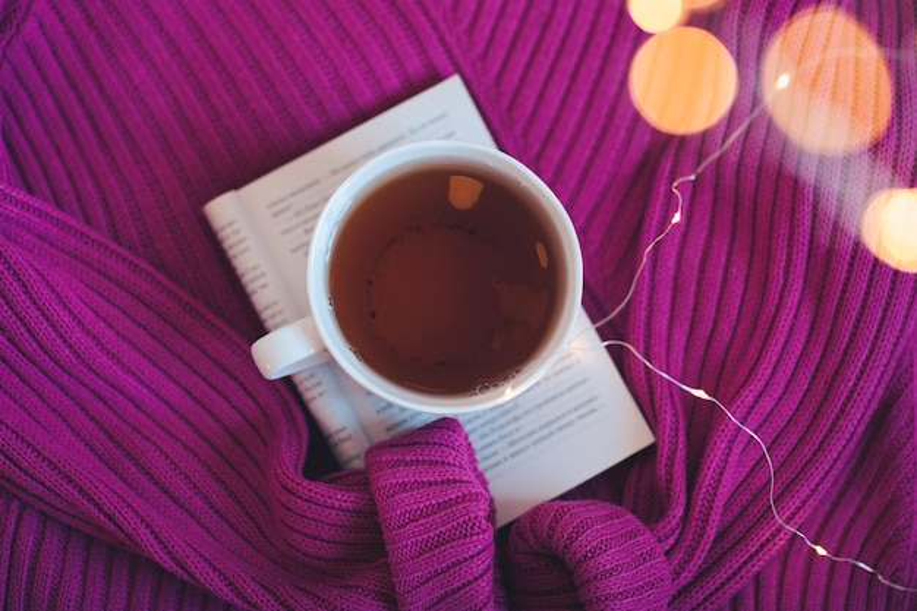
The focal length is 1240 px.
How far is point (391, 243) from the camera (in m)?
0.47
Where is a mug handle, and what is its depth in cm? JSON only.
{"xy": [289, 349], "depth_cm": 43.5}
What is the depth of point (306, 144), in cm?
51.7
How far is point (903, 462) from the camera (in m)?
0.48
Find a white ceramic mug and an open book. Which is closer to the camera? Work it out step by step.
White ceramic mug: pixel (323, 314), depth ≈ 44.2 cm
Open book: pixel (358, 419), depth ≈ 50.1 cm
Comparison: 44.2 < 50.1
Closer: white ceramic mug
